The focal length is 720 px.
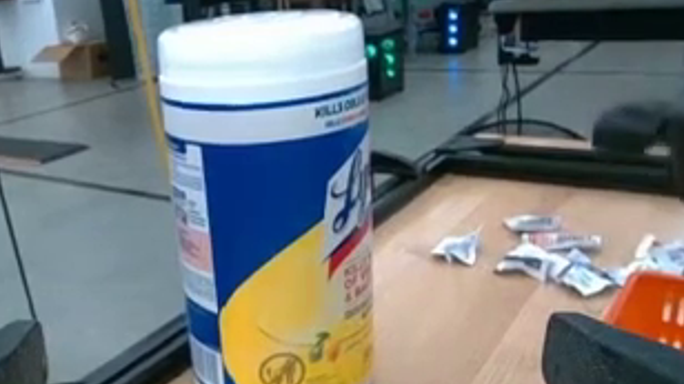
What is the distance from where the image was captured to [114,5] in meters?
5.267

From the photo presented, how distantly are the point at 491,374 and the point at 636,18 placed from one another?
92.0 centimetres

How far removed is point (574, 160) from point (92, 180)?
2.960 m

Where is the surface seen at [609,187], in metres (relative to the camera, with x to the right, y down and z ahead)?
(0.251, -0.003, 0.737)

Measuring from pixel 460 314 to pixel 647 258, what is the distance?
16.6cm

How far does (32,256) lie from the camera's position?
8.274ft

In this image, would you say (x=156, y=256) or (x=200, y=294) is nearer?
(x=200, y=294)

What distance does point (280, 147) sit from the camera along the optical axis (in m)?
0.319

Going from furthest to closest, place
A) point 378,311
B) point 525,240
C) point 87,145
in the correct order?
point 87,145
point 525,240
point 378,311

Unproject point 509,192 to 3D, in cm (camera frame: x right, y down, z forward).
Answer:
(15.9, 0.1, 73.6)

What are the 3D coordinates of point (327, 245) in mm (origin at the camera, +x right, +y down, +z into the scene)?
(-8, 26, 347)

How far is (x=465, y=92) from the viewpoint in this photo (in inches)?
171.37

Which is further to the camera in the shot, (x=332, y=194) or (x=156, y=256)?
(x=156, y=256)

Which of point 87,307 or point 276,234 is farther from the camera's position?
point 87,307

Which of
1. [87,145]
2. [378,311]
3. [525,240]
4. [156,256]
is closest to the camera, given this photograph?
[378,311]

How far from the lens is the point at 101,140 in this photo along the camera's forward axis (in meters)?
4.054

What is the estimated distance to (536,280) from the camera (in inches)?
21.44

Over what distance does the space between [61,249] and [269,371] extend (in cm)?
244.9

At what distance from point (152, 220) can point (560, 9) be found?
2.013m

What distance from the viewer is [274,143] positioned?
31.8cm

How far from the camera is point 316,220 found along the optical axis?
1.108 ft

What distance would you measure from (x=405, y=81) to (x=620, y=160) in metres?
3.990

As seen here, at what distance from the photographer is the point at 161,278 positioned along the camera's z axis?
2313 millimetres
